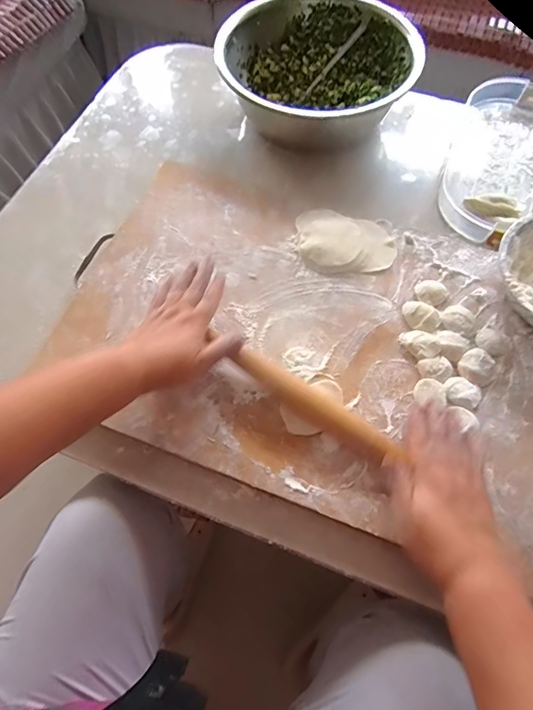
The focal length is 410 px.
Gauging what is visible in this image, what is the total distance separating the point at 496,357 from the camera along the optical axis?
434mm

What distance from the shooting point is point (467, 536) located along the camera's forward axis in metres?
0.32

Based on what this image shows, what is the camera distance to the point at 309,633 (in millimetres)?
709

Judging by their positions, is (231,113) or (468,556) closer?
(468,556)

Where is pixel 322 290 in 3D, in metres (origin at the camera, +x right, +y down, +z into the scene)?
(0.065, -0.076, 0.475)

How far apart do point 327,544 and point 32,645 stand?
0.28m

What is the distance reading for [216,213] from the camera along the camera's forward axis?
0.52 m

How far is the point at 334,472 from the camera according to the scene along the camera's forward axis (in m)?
0.40

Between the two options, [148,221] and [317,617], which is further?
[317,617]

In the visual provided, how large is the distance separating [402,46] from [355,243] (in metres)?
0.32

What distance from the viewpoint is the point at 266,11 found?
1.952ft

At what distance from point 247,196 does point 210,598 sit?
71.0cm

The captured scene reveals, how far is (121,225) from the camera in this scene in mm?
520

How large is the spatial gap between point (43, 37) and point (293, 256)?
2.953 feet

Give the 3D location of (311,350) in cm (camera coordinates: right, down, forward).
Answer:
(4.9, -0.5, 44.5)

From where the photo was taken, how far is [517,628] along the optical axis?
0.28m

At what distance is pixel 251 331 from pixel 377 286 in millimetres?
157

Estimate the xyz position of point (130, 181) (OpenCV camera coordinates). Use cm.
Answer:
(-19.2, -24.6, 57.2)

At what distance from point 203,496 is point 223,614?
481 mm

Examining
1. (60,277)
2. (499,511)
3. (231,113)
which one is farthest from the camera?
(231,113)

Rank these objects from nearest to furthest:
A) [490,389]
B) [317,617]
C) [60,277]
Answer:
[490,389] < [60,277] < [317,617]

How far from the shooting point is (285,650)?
2.313 feet

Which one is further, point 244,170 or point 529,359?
point 244,170
